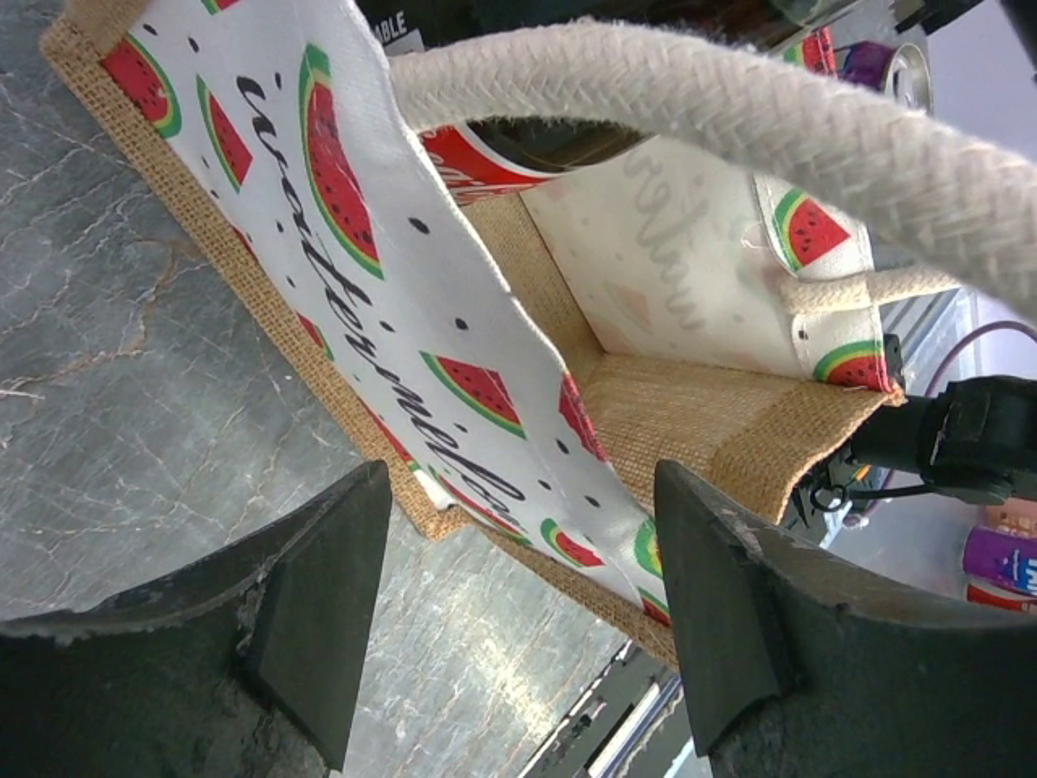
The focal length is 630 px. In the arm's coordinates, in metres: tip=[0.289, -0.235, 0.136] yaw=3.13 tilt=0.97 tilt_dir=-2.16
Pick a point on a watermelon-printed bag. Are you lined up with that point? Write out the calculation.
Watermelon-printed bag: at (430, 323)
Spot straight below the gripper: (324, 411)
Offset right in the image ≈ -0.018 m (measured in the arm's xy plane; from this camera angle, the point appears right of the landing spot)
Offset up in the image ≈ 0.035 m
Image right, in the arm's axes = (cos(yaw), sin(yaw)) = (cos(3.13), sin(3.13)) = (-1.000, 0.012)
Image up, in the arm's axes = (-sin(yaw), cos(yaw)) = (-0.012, -1.000)
Move = offset right × image right + offset up × image up = -0.018 × (-1.000, 0.012) + 0.035 × (-0.012, -1.000) = (0.018, -0.035) m
New position = tip + move = (0.289, -0.235) + (0.018, -0.035) = (0.307, -0.270) m
Length of the move = √(0.018² + (-0.035)²) = 0.039 m
Lined up (within 0.02 m)? 0.039 ≥ 0.02, so no
